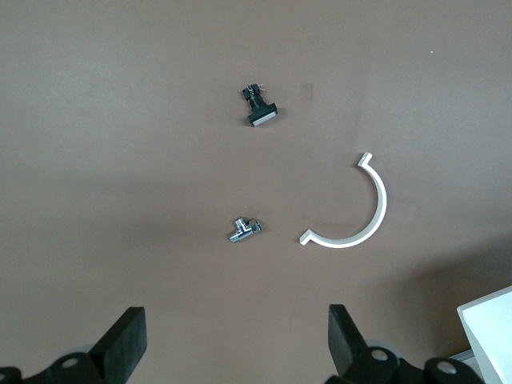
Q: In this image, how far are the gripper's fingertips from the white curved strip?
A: approx. 420 mm
